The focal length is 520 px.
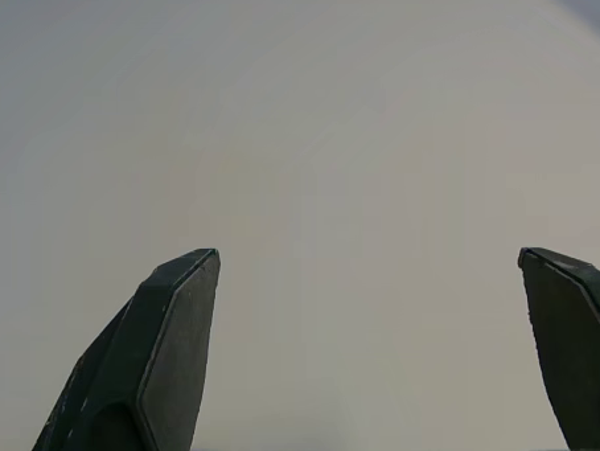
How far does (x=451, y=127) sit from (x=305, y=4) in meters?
0.372

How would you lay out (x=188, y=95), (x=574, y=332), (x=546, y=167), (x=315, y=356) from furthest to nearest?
(x=188, y=95) > (x=546, y=167) > (x=315, y=356) > (x=574, y=332)

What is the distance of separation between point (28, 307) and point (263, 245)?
0.142 m

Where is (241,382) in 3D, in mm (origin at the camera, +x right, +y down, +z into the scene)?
(-29, 77, 255)

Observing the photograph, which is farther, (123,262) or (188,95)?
(188,95)

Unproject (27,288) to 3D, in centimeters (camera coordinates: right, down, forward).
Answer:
(-16.6, 3.9, 32.5)

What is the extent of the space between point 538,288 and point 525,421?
0.142 meters

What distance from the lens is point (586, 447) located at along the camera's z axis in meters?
0.088

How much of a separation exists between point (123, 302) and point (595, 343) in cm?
27.0

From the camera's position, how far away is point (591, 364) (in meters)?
0.088

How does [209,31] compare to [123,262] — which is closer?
[123,262]

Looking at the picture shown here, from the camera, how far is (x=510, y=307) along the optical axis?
27.2 cm

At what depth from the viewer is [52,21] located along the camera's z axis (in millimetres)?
726

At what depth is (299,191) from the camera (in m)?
0.373

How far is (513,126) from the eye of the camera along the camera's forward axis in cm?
41.2

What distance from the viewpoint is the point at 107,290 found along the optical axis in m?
0.316

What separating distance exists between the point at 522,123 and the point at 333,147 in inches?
6.12

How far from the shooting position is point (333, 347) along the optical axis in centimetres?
26.5

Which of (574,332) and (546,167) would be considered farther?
(546,167)

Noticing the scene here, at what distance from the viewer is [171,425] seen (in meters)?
0.095

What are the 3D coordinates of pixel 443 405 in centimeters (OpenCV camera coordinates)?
(6.5, 8.2, 23.3)

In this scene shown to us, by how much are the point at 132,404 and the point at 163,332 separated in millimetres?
17

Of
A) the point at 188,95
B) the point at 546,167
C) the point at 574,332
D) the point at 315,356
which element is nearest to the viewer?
the point at 574,332
